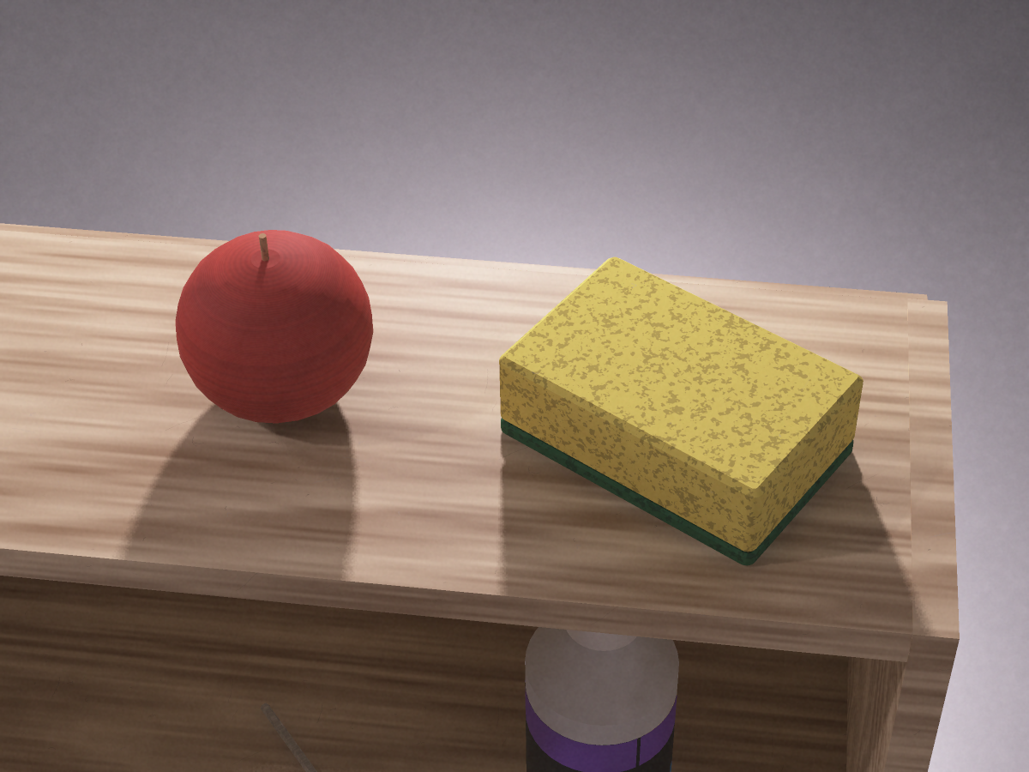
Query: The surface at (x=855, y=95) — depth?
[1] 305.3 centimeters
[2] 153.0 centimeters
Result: [2]
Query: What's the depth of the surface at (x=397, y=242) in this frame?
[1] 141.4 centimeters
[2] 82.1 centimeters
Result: [1]
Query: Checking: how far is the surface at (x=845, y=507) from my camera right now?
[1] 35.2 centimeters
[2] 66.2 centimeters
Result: [2]
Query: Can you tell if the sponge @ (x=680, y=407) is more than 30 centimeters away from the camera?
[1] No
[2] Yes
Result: [2]
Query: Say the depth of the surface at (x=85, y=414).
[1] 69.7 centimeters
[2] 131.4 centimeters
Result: [1]
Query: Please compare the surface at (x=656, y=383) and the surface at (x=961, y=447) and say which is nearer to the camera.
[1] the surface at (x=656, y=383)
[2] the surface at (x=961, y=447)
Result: [1]
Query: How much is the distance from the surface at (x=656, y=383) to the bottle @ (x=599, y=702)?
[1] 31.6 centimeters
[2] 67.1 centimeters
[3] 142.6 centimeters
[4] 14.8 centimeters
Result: [4]
